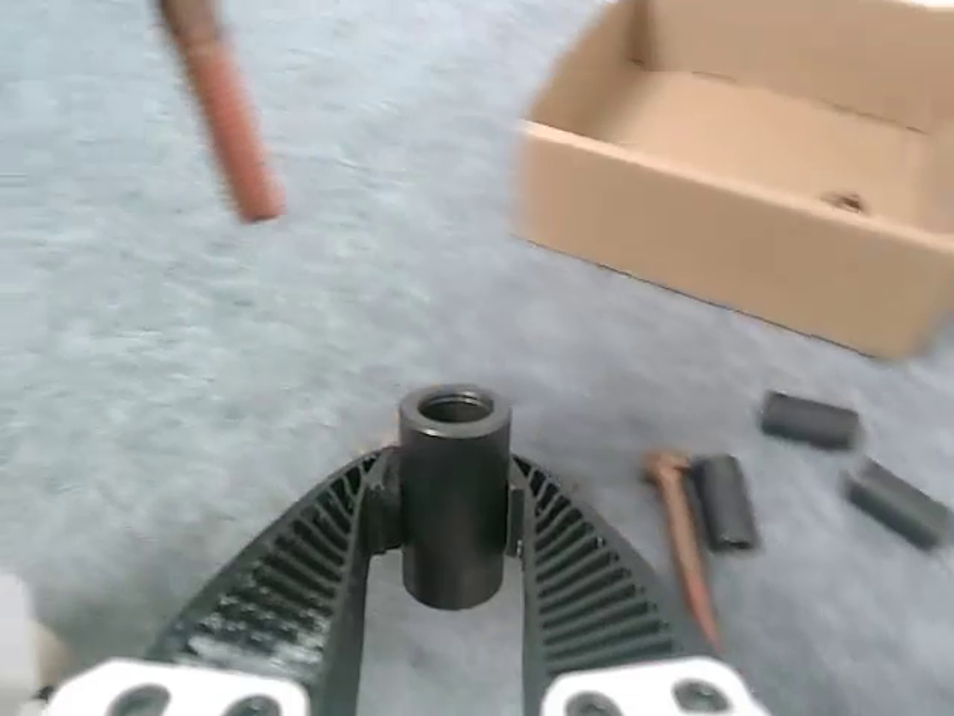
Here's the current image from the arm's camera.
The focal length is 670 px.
Prompt: Am I right that the sleeve is wider than 30 mm?
Response: nope

Prompt: The sleeve — real length?
Response: It's 42 mm long.

